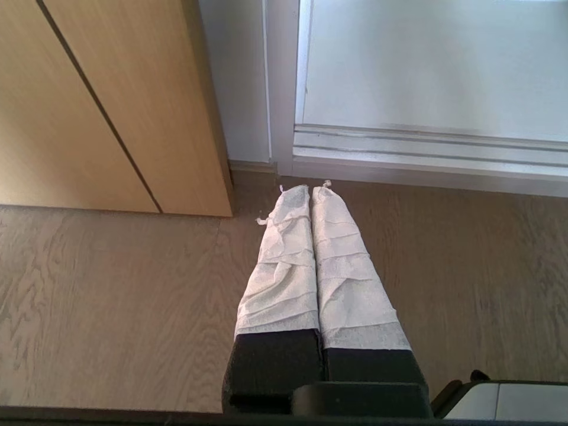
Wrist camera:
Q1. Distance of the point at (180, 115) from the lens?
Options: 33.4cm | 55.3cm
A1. 55.3cm

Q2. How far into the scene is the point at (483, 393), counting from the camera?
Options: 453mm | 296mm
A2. 453mm

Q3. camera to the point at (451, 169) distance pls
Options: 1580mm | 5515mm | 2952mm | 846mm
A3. 846mm

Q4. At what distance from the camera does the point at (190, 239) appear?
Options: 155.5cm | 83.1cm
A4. 83.1cm

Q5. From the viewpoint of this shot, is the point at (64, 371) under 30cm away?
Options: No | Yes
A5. No

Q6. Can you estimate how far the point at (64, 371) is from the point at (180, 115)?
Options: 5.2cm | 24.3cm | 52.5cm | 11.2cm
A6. 52.5cm

